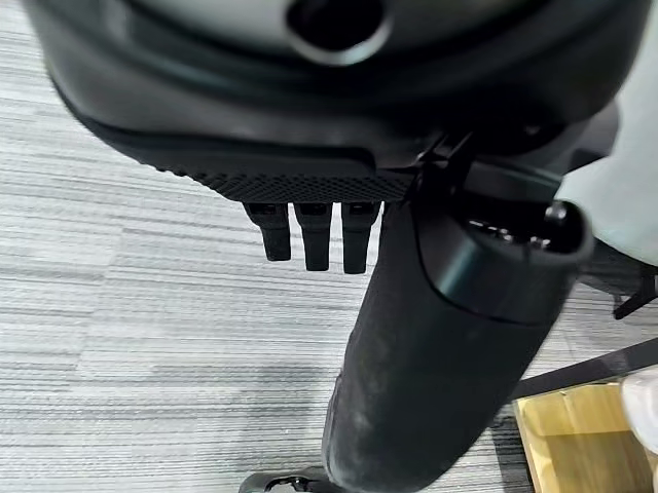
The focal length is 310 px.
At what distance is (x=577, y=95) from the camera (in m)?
0.049

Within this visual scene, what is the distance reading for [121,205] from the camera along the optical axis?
0.606 m

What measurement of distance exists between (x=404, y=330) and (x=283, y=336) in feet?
1.724

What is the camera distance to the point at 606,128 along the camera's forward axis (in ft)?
0.199

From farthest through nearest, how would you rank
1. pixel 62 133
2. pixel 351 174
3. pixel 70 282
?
pixel 62 133
pixel 70 282
pixel 351 174

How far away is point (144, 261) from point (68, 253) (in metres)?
0.121

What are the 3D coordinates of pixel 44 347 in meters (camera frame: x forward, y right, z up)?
(0.468, -0.453, -0.136)

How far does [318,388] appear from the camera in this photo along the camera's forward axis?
0.529 m

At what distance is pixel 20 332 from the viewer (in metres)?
0.469

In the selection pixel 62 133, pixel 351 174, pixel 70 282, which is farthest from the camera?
pixel 62 133

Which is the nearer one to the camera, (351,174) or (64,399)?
(351,174)

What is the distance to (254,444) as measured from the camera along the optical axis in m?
0.474

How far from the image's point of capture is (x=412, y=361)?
0.205 ft

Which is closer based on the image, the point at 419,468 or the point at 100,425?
the point at 419,468

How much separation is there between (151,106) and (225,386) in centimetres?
52.9

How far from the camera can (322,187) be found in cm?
8.0

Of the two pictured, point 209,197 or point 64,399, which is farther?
point 209,197

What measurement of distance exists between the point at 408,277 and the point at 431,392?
25 mm

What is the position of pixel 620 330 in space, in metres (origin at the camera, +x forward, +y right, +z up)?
(0.740, 0.655, -0.171)

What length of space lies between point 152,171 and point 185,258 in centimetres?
22.7

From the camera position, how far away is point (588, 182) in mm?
575

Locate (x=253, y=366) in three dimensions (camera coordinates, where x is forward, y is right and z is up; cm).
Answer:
(52.3, -15.2, -18.1)

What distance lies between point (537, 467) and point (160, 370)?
0.582m
